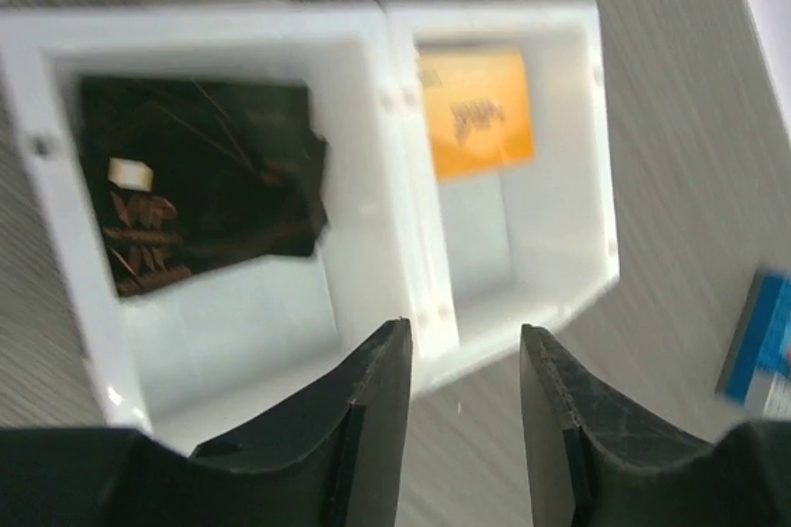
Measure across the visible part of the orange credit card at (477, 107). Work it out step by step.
Physical span ≈ 5.9 cm
Endpoints: (470, 51), (487, 171)
Span in pixels = √((487 − 470)² + (171 − 51)²) = 121 px
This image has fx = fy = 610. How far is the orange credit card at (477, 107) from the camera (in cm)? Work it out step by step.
Distance from the camera = focal length × physical span ÷ span in pixels = 610 × 5.9 ÷ 121 = 29.7 cm
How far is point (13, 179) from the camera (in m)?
0.225
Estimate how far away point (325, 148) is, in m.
0.262
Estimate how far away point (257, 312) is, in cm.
28.6
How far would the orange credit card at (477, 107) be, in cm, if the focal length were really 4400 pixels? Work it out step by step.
Distance from the camera = focal length × physical span ÷ span in pixels = 4400 × 5.9 ÷ 121 = 214.5 cm
